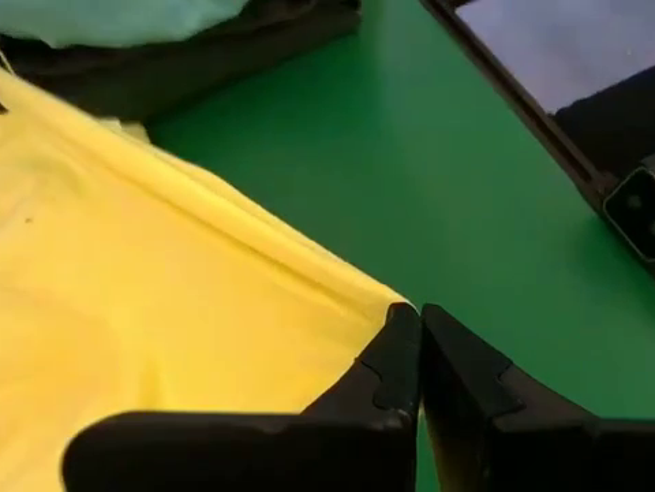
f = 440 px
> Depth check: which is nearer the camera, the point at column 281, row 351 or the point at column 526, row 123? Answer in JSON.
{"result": "point at column 281, row 351"}
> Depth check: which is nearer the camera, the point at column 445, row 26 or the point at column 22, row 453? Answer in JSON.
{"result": "point at column 22, row 453"}
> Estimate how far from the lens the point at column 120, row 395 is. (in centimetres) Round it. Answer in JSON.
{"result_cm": 24}
